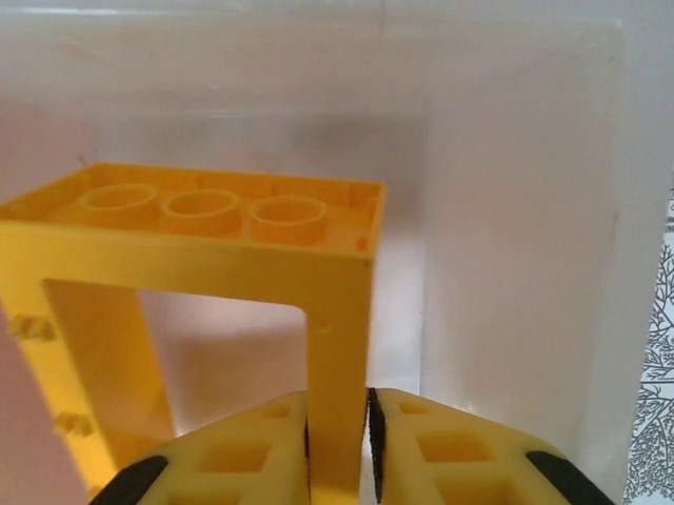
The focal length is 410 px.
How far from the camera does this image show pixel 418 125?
0.126m

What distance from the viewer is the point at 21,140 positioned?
0.388ft

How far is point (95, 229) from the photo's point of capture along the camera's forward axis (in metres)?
0.062

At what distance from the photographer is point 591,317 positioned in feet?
0.205

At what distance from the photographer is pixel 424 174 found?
0.423 feet

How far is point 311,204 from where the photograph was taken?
75 millimetres

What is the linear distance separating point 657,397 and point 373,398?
13.7 centimetres

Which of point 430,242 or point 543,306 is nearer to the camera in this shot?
point 543,306

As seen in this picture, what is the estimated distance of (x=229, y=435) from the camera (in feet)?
0.231

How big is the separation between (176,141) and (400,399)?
0.096 m

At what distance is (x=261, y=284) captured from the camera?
0.061 meters

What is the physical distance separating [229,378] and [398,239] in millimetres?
73

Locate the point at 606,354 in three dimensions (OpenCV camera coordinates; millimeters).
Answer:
(40, 16, 62)

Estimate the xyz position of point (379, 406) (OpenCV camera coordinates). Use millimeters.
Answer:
(8, 31, 81)

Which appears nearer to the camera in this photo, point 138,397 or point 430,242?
point 138,397

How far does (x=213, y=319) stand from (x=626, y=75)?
4.73 inches

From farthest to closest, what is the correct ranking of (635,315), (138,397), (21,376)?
(21,376) > (138,397) > (635,315)

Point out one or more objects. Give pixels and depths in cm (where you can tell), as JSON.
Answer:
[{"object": "white bin", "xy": [506, 210]}, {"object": "orange frame brick", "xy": [212, 264], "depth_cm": 6.1}]
